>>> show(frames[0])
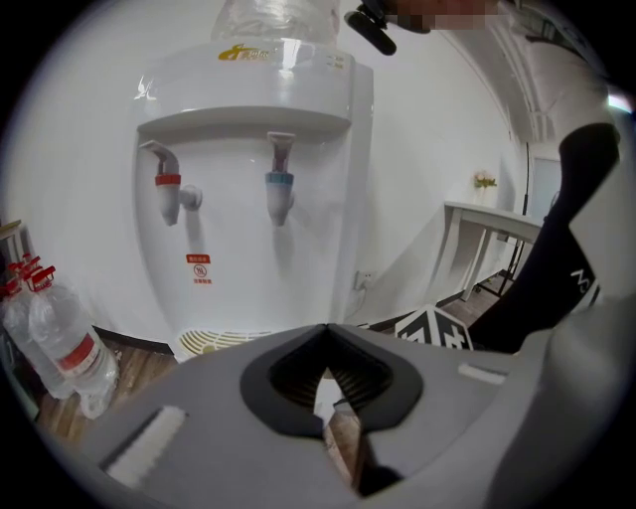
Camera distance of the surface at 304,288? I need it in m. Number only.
0.205
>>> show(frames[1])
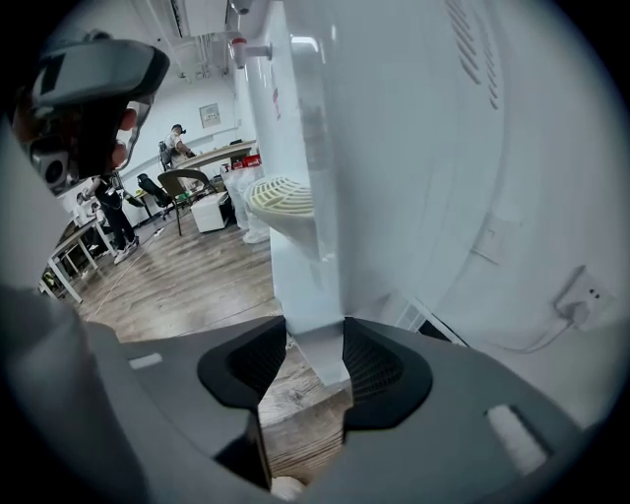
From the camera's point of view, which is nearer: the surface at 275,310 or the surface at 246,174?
surface at 275,310
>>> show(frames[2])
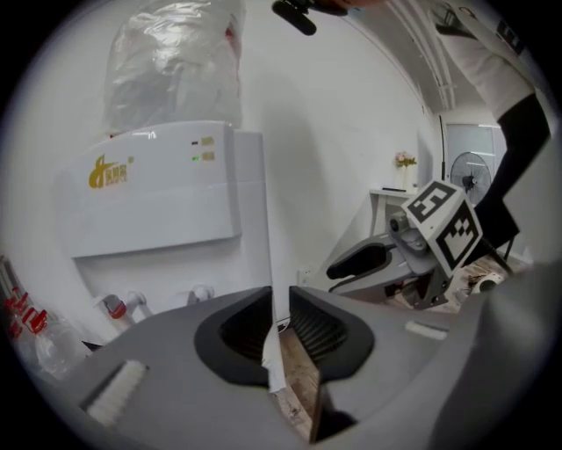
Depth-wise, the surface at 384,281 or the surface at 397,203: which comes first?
surface at 384,281
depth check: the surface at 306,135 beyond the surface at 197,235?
Yes.
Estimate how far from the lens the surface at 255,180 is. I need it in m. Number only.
0.112
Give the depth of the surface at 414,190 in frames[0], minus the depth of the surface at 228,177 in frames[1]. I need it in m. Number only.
-0.422
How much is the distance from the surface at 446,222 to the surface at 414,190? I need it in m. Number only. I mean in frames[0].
0.328
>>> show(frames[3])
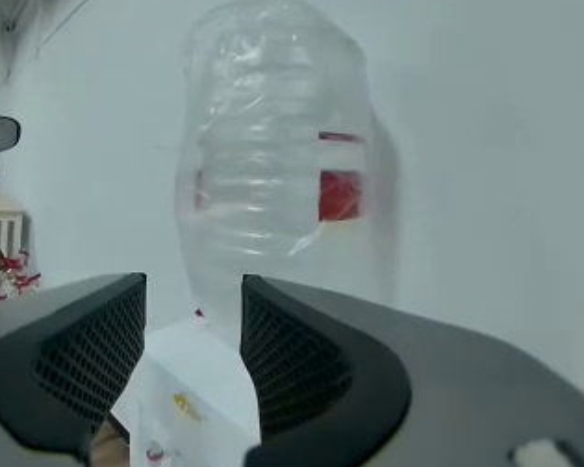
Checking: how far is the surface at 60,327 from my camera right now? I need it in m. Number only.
0.062
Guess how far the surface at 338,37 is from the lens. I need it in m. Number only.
0.303
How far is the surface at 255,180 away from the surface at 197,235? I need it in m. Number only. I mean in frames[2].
0.069
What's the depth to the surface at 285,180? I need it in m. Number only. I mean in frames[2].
0.439
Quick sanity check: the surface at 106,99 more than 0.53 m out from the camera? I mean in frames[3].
Yes.
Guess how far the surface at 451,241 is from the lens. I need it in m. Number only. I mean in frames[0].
0.625
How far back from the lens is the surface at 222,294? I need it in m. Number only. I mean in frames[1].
0.585
